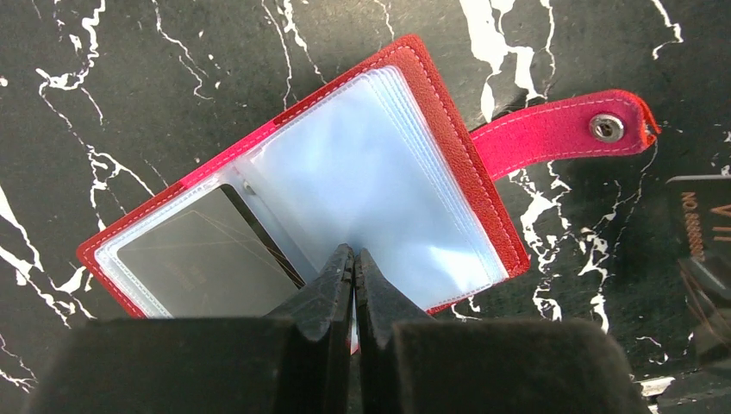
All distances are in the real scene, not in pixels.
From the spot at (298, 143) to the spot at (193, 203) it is 48 millimetres.
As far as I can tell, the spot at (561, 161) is 142 millimetres from the camera.
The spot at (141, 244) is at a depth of 148 millimetres.
